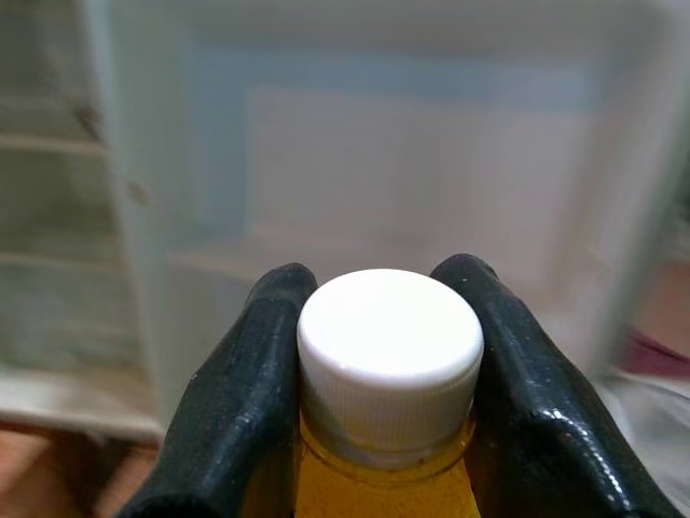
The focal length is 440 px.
the spot at (409, 332) to the spot at (160, 257) straight line (cm) ... 34.3
distance from camera to the spot at (160, 257) (cm) ... 36.7
farther object (the spot at (483, 335) | the spot at (232, 132)) ... spot at (232, 132)
lens-to-spot at (108, 83) distance (cm) ... 29.8
